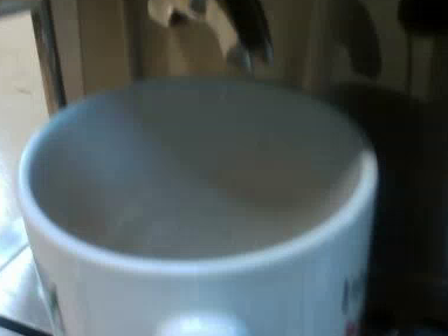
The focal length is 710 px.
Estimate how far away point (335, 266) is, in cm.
14.9
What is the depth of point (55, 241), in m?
0.143
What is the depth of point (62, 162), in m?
0.177
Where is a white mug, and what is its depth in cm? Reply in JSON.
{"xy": [198, 208], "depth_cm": 20.9}
